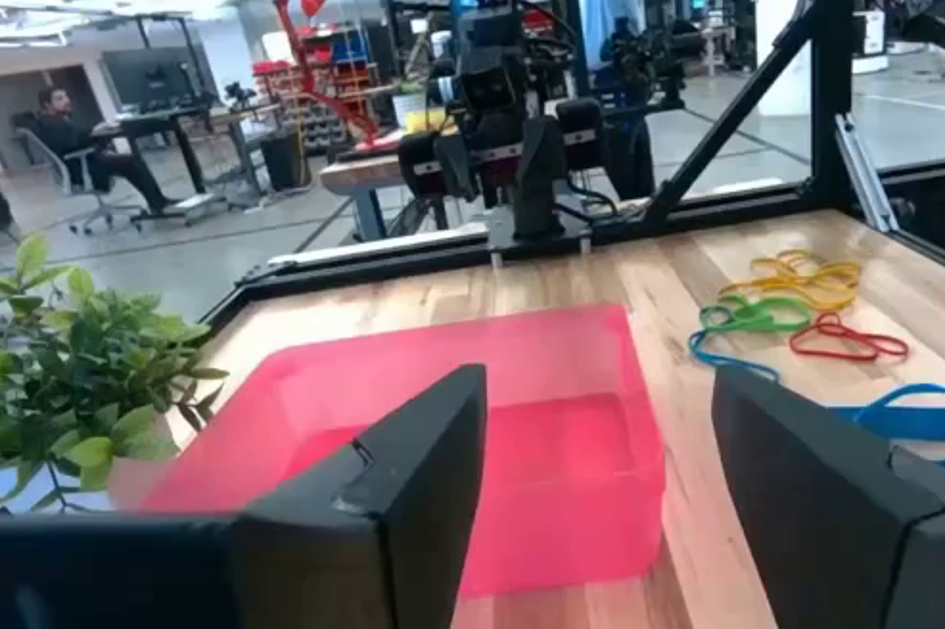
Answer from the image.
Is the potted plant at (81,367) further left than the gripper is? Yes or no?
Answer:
yes
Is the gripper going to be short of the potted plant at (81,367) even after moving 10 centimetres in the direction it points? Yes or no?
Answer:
yes
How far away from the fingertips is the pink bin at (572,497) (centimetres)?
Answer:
Straight-line range from the fingertips to the pink bin at (572,497): 18.1 centimetres.
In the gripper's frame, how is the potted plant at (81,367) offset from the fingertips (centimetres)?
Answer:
Using the gripper's own axes, the move from the fingertips to the potted plant at (81,367) is 27.5 centimetres left, 10.2 centimetres down and 20.8 centimetres forward.
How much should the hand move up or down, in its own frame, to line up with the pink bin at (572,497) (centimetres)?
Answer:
The gripper's vertical error to the pink bin at (572,497), expressed in its own frame, is 12.6 centimetres down.
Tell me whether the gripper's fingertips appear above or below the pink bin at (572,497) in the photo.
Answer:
The gripper's fingertips appear above the pink bin at (572,497) in the photo.
